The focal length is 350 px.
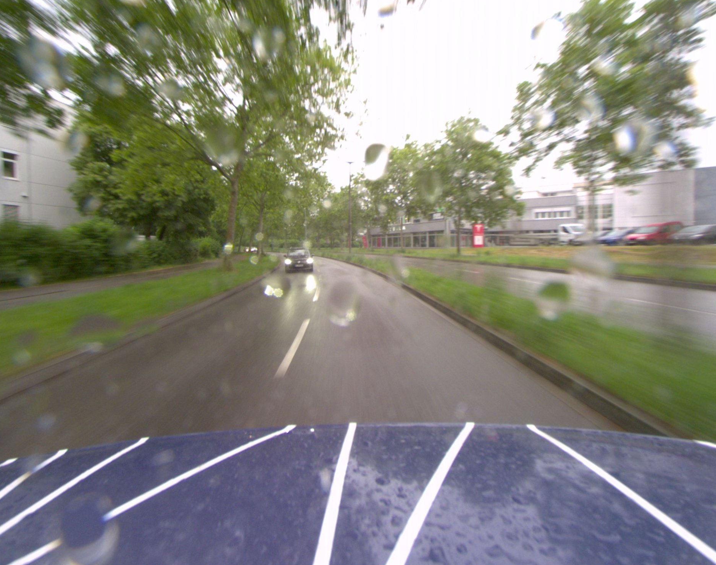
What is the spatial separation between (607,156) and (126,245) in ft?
87.9

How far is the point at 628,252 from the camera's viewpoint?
22.2m

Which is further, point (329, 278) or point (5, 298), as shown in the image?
point (329, 278)

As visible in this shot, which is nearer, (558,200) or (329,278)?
(329,278)

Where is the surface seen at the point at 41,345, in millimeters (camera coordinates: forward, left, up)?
(5820, 5258, -1024)

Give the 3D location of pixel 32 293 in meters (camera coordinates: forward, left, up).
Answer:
(12.40, 11.70, -0.37)

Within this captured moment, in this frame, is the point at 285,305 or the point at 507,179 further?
the point at 507,179

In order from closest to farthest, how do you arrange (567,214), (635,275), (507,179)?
(635,275), (507,179), (567,214)

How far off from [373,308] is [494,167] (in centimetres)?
2308

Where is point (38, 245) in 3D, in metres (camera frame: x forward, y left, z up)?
(14.28, 13.40, 1.58)

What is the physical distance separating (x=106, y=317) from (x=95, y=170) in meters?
24.5

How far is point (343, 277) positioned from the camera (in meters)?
18.1

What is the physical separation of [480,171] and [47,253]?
28.6m

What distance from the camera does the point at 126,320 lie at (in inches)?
299

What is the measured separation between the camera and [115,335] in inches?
249

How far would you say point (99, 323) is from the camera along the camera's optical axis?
23.2 feet

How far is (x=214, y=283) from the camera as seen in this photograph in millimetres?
14037

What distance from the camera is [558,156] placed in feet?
67.4

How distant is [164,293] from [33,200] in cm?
2574

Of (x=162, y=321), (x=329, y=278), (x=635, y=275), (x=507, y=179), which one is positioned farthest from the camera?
(x=507, y=179)

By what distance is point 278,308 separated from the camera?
9909 mm

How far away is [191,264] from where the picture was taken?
31.3m

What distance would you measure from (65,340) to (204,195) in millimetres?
30814
